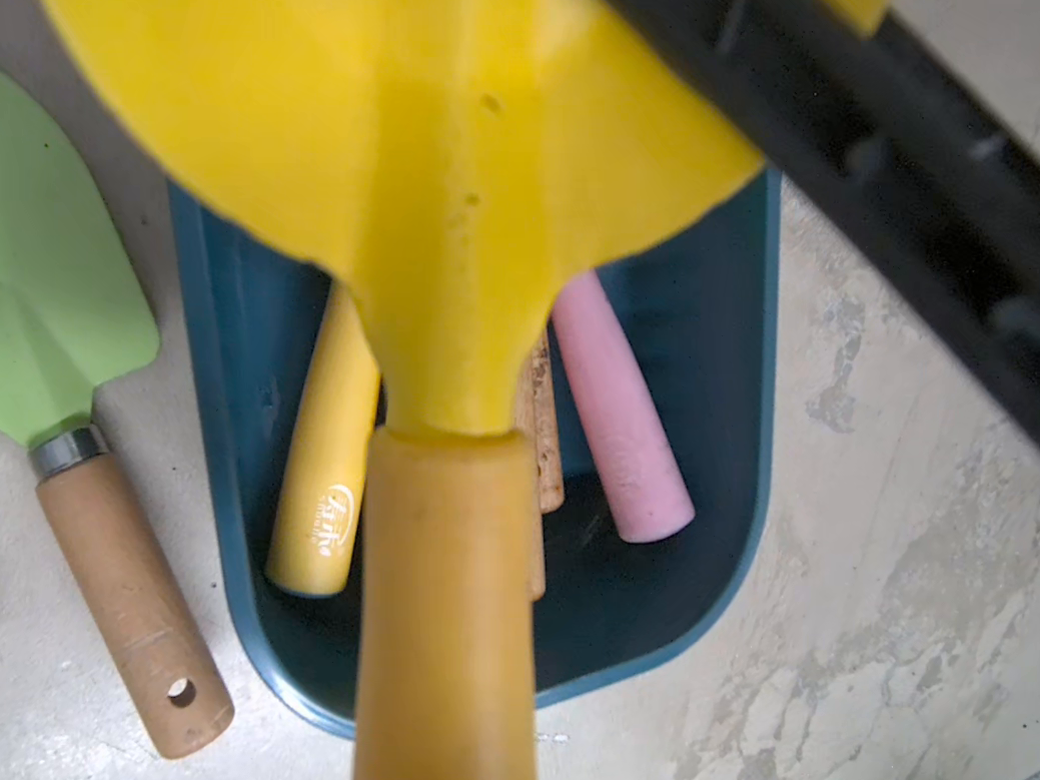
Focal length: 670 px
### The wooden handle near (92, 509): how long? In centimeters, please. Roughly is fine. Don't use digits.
eight centimetres

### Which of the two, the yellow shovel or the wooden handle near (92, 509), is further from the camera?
the wooden handle

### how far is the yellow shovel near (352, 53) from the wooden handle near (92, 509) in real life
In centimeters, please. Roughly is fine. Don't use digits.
fifteen centimetres

